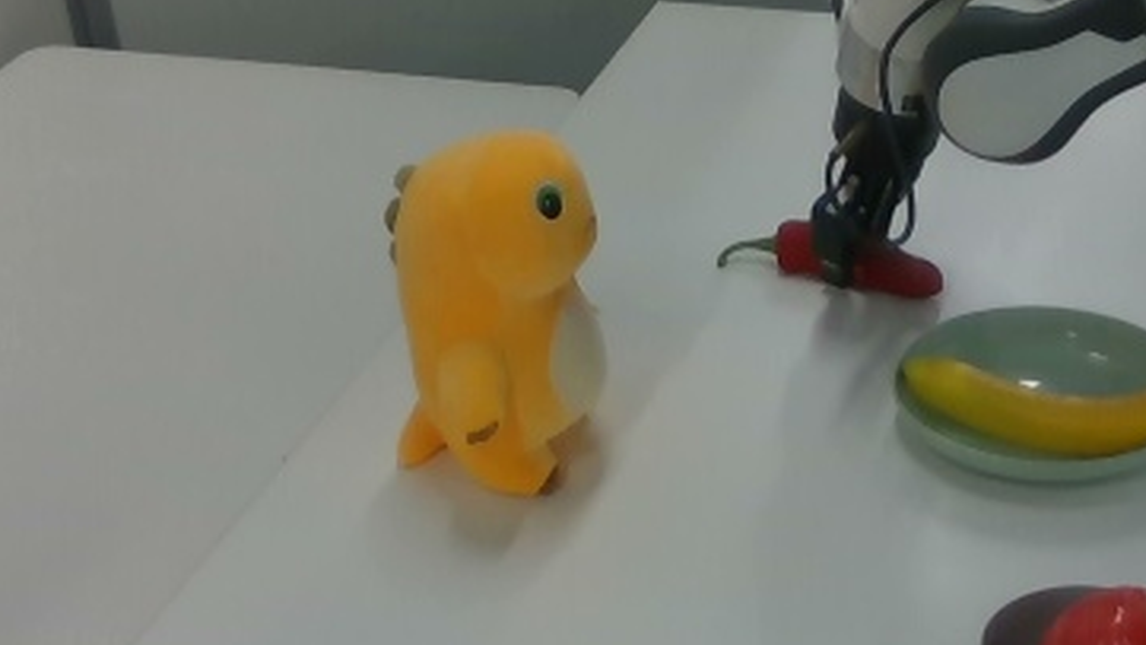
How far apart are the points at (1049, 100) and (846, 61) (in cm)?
20.3
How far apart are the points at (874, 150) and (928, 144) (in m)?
0.039
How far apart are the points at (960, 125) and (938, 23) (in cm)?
10.9
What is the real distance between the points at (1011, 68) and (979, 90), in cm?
2.3
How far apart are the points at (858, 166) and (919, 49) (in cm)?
11.8
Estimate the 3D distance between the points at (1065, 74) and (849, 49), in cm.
20.7
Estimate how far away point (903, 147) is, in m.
1.327
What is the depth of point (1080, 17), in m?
1.091
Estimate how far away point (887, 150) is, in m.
1.330
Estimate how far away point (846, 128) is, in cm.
133.9
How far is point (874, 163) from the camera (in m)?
1.341
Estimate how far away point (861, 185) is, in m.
1.356
